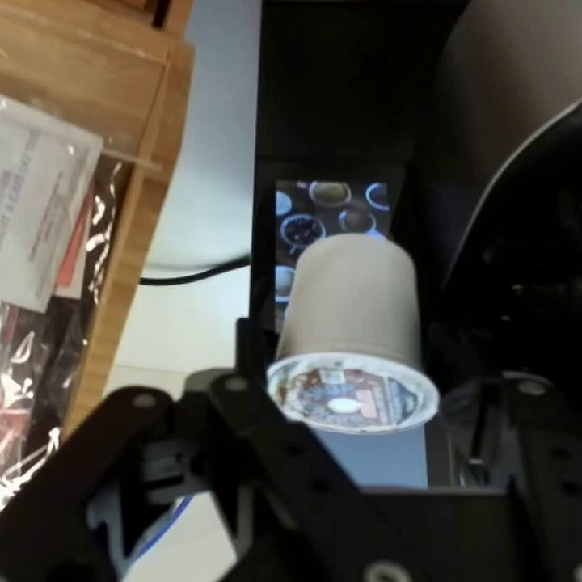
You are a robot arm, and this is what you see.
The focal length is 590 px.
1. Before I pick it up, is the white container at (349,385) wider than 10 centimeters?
no
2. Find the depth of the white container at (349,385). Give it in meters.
0.159 meters
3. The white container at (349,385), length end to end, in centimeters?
5.8 centimeters
